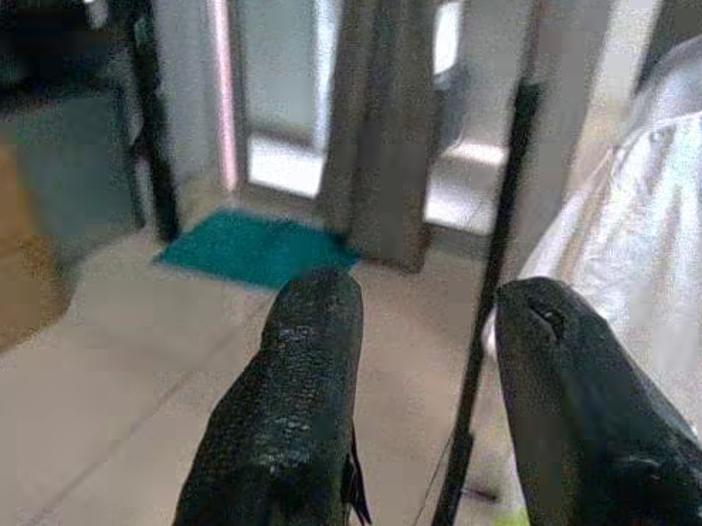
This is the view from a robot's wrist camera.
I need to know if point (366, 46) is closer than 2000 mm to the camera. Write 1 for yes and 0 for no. 1
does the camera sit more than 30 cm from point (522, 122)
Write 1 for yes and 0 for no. 1
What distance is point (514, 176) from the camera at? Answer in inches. The estimated depth of point (514, 176) from the camera is 22.6 in.
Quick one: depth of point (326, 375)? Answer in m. The z-distance from the camera to point (326, 375) is 0.068 m.
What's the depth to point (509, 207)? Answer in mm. The distance between the lens and point (509, 207) is 586 mm.
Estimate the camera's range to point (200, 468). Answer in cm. From the viewpoint of this photo, point (200, 468) is 6.2 cm away.
